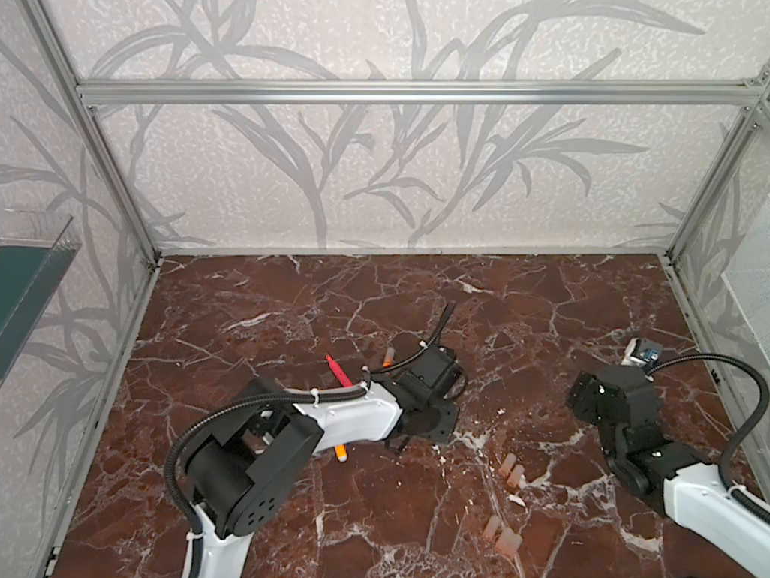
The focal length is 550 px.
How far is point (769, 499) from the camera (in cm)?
90.6
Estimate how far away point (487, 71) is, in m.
0.968
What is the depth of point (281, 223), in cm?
121.8
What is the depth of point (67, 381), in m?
0.981
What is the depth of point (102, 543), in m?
0.850
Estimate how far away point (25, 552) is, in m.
0.859
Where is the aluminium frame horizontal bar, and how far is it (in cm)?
(88, 92), 95.4 cm
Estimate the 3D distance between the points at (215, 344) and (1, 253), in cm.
39.5
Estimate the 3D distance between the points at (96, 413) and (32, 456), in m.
0.161
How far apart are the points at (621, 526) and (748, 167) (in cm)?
71.5
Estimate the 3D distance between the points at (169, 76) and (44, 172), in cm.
26.4
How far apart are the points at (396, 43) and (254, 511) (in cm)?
76.3
